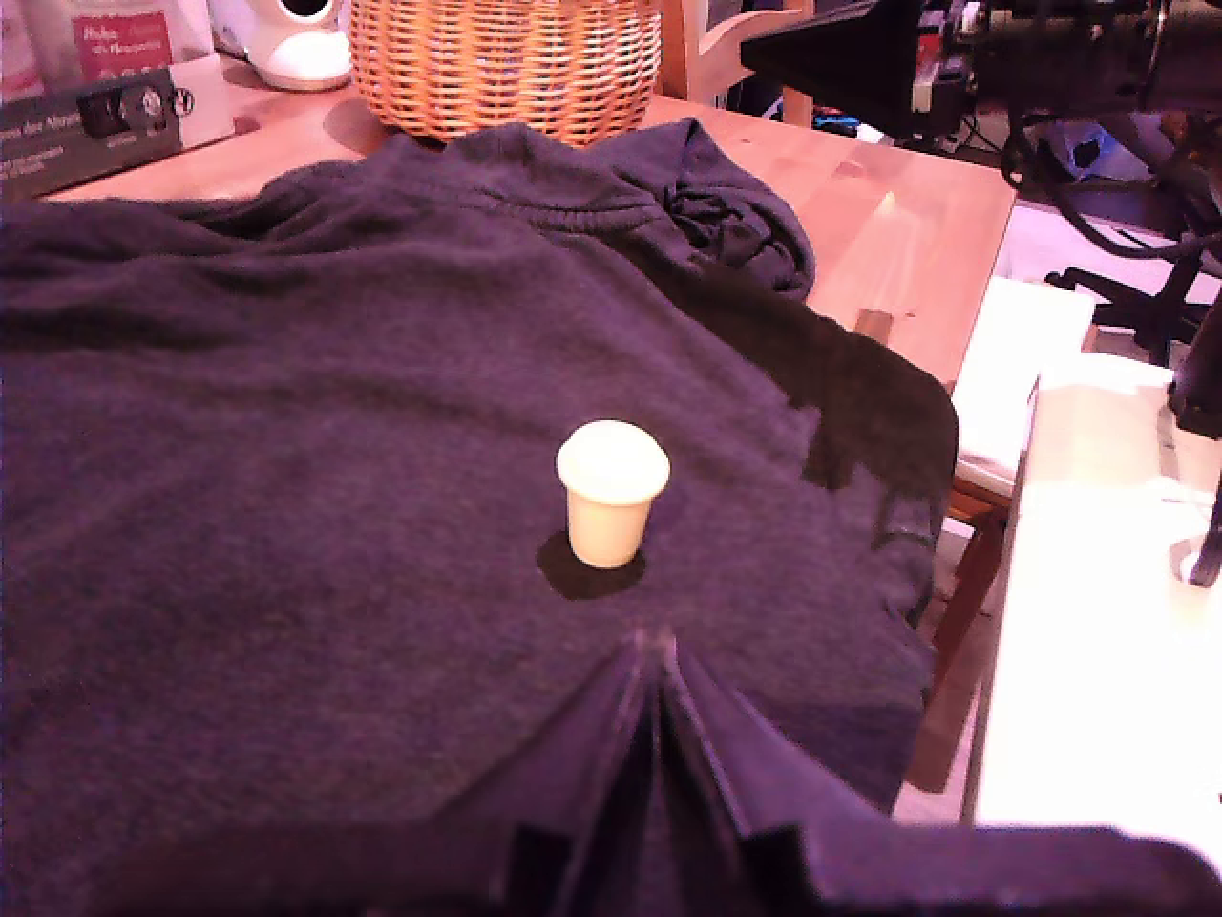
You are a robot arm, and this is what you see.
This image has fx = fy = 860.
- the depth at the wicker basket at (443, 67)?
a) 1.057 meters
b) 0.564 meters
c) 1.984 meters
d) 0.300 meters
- b)
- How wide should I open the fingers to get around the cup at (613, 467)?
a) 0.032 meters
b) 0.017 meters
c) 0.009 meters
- a)
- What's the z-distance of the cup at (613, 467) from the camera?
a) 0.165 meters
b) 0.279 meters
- b)
